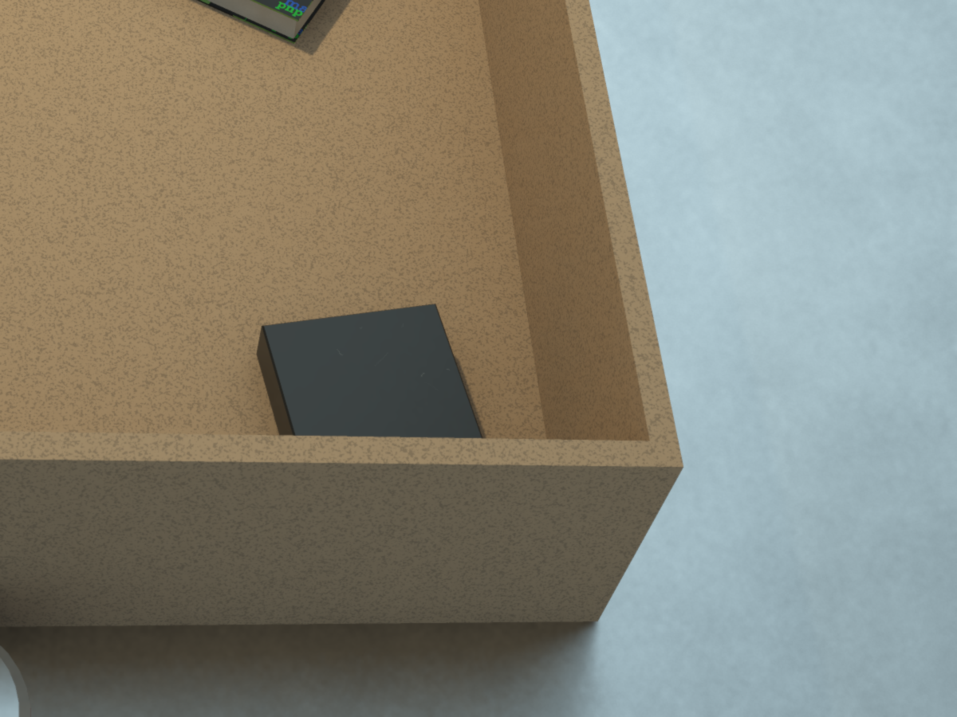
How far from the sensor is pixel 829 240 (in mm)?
888

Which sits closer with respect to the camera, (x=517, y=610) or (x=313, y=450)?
(x=313, y=450)

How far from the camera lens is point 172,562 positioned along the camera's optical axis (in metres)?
0.66

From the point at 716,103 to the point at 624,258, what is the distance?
258mm

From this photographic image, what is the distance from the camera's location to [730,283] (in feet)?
2.82

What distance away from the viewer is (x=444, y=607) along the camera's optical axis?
0.71 meters

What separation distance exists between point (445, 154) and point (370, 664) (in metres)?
0.27

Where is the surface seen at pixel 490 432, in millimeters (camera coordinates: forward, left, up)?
(779, -5, -32)

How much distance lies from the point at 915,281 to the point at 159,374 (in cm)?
36.9

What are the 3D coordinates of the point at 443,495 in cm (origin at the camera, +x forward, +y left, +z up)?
(64.2, 1.2, -4.8)

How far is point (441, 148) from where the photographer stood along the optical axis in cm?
86.7

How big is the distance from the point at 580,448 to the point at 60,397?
23.3 centimetres

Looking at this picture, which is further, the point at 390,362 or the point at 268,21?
the point at 268,21

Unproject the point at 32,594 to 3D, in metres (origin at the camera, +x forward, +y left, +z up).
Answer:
(0.669, 0.163, -0.087)

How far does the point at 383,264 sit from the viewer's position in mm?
820

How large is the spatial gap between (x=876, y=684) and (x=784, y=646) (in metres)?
0.04

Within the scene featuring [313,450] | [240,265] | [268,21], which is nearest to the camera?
[313,450]

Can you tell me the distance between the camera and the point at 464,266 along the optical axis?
829 millimetres

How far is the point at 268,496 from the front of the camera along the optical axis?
2.066ft

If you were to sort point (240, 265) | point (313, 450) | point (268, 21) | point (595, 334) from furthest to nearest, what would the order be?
point (268, 21)
point (240, 265)
point (595, 334)
point (313, 450)

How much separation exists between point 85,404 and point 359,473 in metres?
0.17

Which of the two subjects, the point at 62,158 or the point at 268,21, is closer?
the point at 62,158

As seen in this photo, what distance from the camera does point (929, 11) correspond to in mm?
1003
